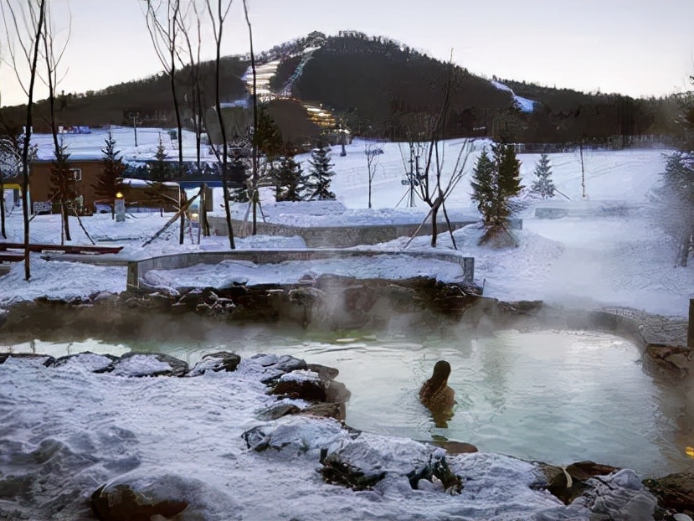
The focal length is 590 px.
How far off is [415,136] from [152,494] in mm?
14997

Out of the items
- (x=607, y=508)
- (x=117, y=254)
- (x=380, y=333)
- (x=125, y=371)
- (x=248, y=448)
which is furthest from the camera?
(x=117, y=254)

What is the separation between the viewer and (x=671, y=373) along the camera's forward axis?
4.81 m

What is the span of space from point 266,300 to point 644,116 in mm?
17085

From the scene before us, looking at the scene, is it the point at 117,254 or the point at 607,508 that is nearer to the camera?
the point at 607,508

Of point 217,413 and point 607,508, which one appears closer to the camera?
point 607,508

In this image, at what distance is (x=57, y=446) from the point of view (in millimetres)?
2827

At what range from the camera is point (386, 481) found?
2614 mm

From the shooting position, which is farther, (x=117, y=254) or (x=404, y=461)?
(x=117, y=254)

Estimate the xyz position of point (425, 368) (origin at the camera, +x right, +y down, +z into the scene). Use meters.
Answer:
(0.73, 1.01, 5.43)

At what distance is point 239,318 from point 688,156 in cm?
851

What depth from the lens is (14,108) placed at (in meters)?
9.41

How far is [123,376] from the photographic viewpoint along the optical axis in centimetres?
417

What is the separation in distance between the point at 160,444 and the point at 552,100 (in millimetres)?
21949

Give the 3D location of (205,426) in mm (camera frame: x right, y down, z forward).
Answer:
(-777, 916, 3271)

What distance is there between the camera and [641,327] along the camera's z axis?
19.8 feet

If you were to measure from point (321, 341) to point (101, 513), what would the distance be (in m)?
4.09

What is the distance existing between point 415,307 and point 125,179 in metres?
17.6

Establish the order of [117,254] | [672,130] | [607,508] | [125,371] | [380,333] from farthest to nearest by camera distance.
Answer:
[672,130]
[117,254]
[380,333]
[125,371]
[607,508]

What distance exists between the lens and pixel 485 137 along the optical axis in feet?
66.4

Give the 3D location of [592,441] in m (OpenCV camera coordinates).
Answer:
(1.64, 1.20, 3.84)

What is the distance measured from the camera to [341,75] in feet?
62.9

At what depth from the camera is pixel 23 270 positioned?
8024 millimetres
